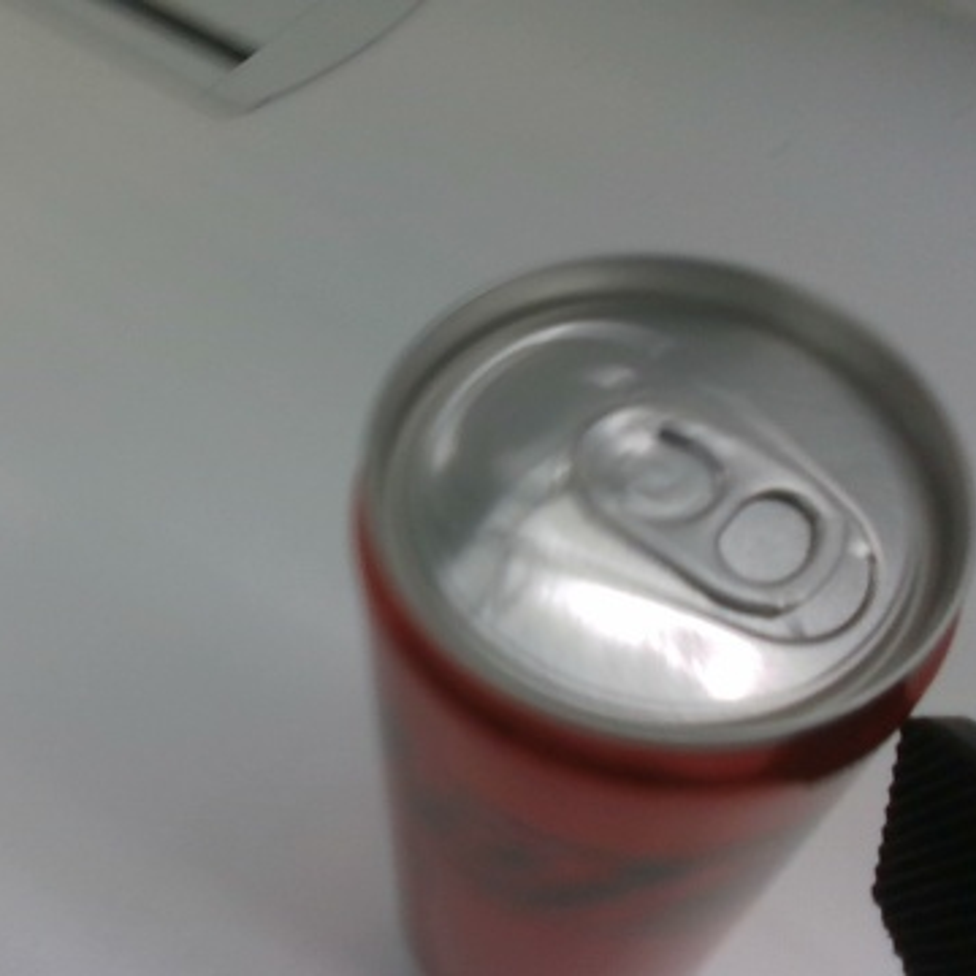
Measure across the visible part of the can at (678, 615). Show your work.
Physical size: about 7.2 cm
Endpoints: (370, 615), (958, 615)
Size in the image = 958 - 370 = 588 px
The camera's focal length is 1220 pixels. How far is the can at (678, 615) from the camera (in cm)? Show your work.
Depth = focal length * physical size / size in the image = 1220 * 7.2 / 588 = 14.9 cm
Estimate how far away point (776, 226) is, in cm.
32.1
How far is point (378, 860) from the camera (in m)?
0.235
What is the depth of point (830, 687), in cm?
14.3
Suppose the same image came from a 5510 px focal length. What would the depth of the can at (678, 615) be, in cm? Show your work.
Depth = focal length * physical size / size in the image = 5510 * 7.2 / 588 = 67.5 cm
